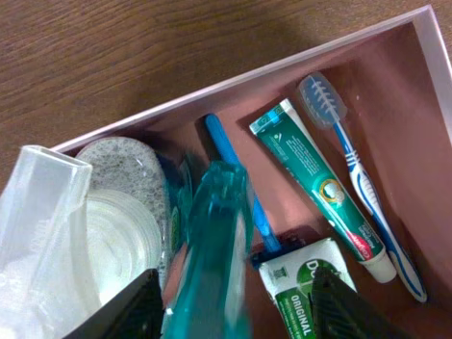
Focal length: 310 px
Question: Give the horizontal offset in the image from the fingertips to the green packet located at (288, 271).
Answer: Right by 1.4 inches.

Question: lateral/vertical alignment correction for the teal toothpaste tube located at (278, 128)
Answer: Right by 1.1 inches / up by 0.1 inches.

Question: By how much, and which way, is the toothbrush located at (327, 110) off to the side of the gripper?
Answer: Right by 2.4 inches.

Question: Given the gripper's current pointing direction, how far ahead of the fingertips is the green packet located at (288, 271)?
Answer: 3.7 inches.

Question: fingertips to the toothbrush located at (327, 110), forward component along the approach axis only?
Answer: 5.6 inches.

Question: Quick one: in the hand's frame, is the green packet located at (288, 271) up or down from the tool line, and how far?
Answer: Down by 3.3 inches.

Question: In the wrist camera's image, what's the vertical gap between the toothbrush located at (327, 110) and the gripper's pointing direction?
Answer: Up by 0.7 inches.

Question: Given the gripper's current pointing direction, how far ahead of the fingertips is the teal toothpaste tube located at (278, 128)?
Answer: 5.7 inches.

